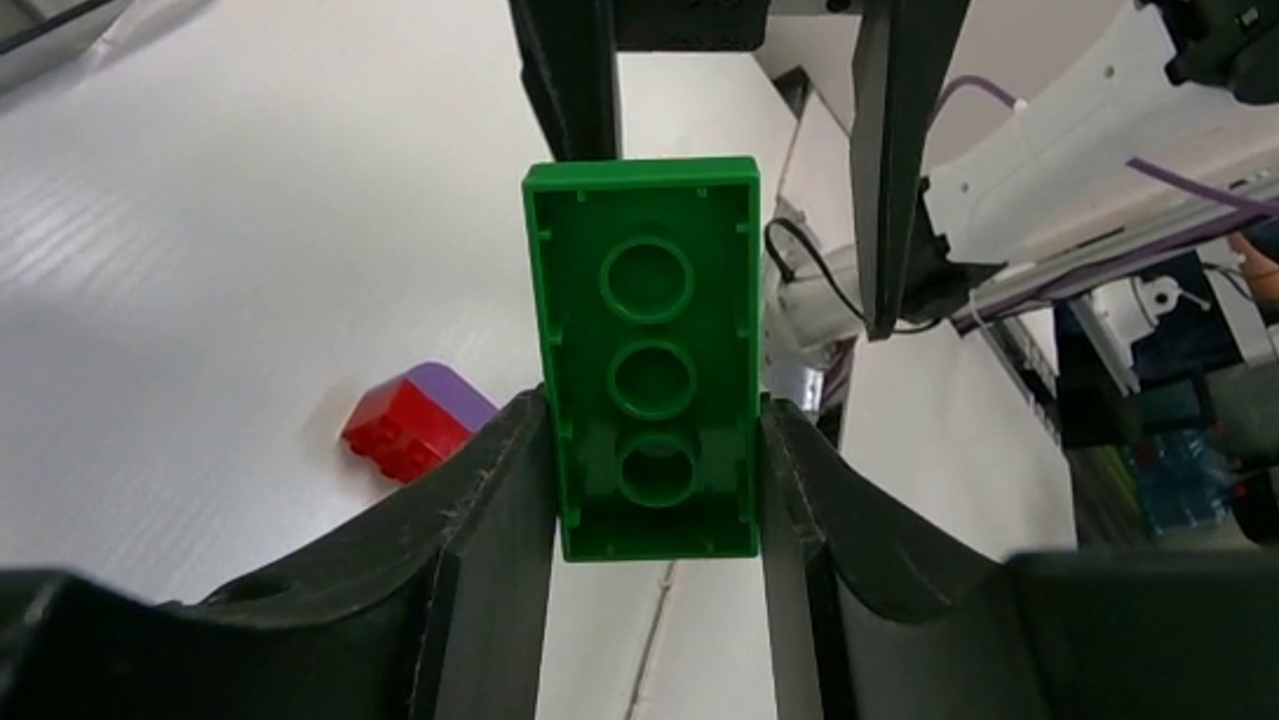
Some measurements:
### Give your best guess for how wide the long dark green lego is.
0.031 m

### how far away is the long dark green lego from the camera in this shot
0.128 m

